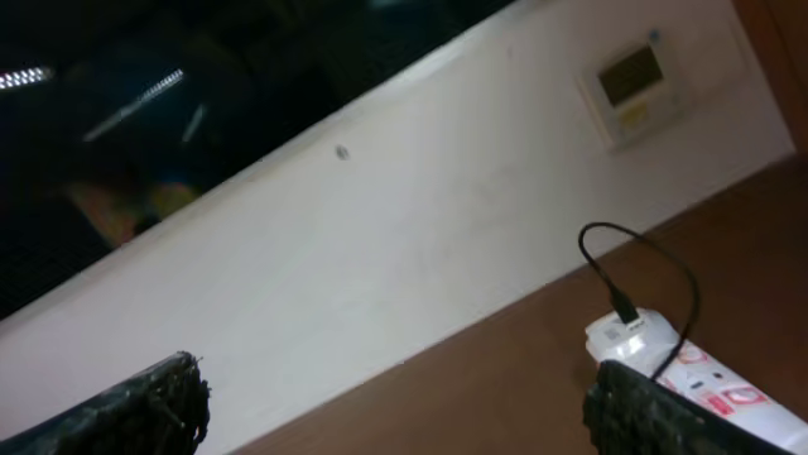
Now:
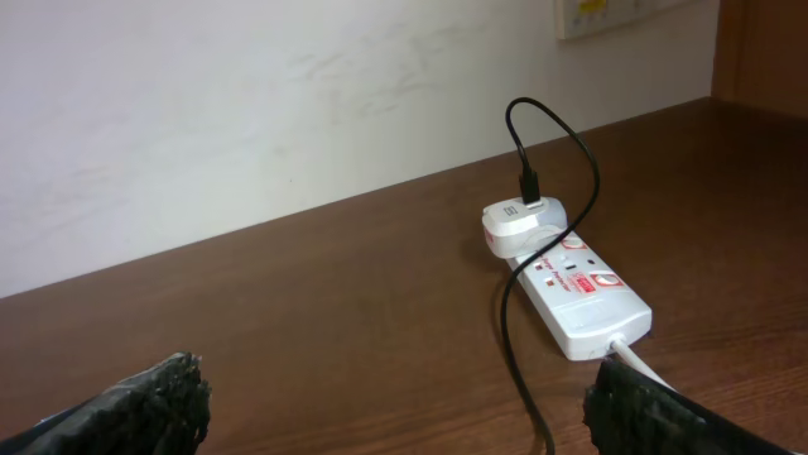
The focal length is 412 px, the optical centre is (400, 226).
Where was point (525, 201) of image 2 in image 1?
[624, 321]
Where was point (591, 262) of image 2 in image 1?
[718, 375]
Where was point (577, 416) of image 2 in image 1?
out of view
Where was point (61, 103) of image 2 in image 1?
[207, 307]
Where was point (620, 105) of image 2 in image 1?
[694, 187]
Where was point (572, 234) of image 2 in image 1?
[687, 344]
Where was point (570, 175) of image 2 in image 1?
[665, 271]
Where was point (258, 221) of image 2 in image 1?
[371, 375]
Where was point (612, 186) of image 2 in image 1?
[716, 276]
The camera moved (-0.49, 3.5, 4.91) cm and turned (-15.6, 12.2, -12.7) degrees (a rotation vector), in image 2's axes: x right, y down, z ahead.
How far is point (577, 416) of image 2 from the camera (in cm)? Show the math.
Match in image 1: out of view, so can't triangulate
Depth ~ 25.4 cm
